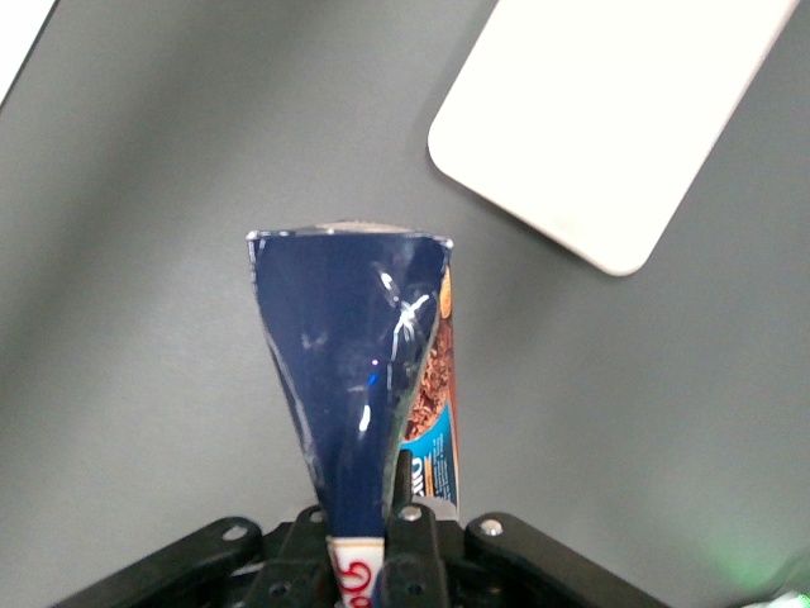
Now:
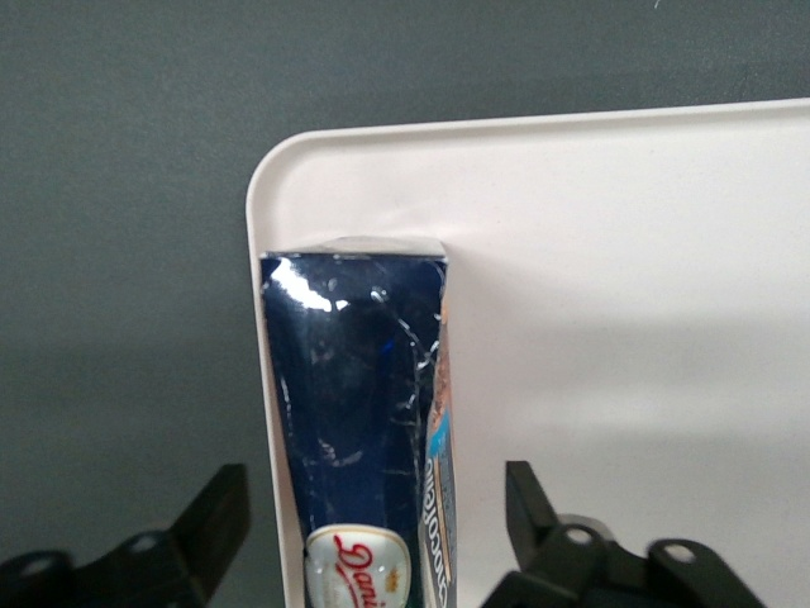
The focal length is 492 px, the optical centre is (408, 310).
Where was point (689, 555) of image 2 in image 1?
on the gripper
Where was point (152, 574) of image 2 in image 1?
on the gripper
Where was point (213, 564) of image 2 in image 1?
on the gripper
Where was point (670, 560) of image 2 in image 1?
on the gripper
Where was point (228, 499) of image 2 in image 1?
on the gripper
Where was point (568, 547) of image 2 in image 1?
on the gripper
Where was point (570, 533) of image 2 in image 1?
on the gripper
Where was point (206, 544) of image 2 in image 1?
on the gripper
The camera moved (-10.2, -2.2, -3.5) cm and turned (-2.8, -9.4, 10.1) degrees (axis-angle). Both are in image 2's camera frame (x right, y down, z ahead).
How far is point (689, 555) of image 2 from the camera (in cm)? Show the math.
Match in image 1: it moves with the camera, so can't triangulate
Depth by eye: about 9.5 cm
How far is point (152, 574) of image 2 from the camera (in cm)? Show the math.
Match in image 1: it moves with the camera, so can't triangulate
Depth by eye: about 9.4 cm
